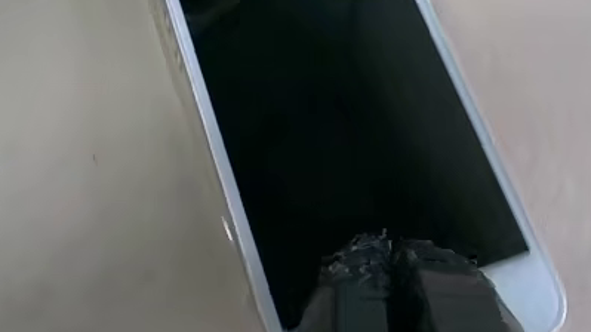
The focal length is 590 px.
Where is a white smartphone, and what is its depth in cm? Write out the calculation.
Position in the image: (345, 131)
Edges: (217, 172), (462, 76)
Span in pixels = √((462 - 217)² + (172 - 76)²) = 263 px
True span ≈ 5.9 cm
Depth = focal length · true span / span in pixels = 590 · 5.9 / 263 = 13.2 cm
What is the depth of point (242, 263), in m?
0.122
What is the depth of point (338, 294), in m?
0.076
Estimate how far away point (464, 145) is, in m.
0.129
